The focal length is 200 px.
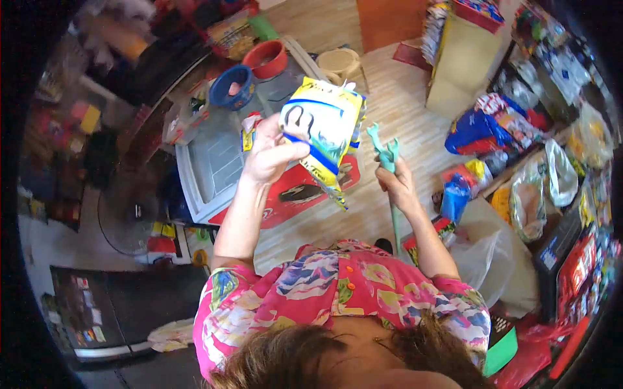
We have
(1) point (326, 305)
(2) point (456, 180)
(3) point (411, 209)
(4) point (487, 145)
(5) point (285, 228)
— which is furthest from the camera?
(5) point (285, 228)

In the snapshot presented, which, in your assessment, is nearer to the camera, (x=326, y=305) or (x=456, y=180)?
(x=326, y=305)

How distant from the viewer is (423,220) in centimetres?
33.1

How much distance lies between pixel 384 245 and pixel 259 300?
1.09 m

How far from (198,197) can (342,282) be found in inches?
29.06

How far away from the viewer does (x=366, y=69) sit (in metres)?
1.51

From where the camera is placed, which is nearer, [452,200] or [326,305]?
[326,305]

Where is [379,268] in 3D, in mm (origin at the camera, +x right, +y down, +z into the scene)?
(95, 126, 306)

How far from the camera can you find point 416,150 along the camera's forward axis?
1.30 metres

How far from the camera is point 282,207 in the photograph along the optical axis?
100.3 cm

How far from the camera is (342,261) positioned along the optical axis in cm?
31.9

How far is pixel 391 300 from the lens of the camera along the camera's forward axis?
0.754 feet

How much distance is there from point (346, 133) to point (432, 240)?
27.5cm

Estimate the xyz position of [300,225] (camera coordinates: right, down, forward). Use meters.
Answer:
(-0.153, 0.222, 1.368)

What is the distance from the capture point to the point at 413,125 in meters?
1.34

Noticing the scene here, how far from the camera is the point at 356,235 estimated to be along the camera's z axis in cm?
146.4

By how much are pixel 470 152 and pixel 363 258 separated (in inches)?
47.50

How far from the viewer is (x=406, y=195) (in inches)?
12.36

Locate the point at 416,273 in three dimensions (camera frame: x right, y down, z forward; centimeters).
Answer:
(15.8, 13.5, 28.7)

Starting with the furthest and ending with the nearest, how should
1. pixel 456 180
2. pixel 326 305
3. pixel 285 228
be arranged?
pixel 285 228, pixel 456 180, pixel 326 305

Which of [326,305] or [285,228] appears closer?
[326,305]

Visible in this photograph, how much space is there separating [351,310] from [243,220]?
8.01 inches

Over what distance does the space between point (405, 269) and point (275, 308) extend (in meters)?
0.22
